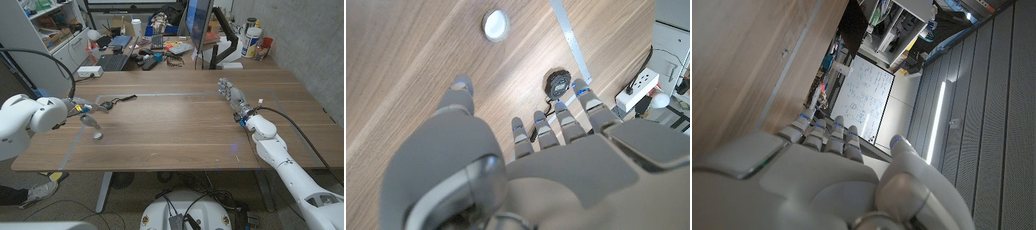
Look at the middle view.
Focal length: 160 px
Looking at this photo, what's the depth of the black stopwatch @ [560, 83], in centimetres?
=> Estimated at 36.2 centimetres.
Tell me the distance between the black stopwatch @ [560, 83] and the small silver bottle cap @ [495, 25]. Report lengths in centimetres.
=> Roughly 18.9 centimetres in a straight line.
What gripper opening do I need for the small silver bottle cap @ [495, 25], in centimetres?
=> Best guess: 4.0 centimetres.
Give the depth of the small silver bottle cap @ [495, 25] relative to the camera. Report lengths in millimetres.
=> Its depth is about 234 millimetres.
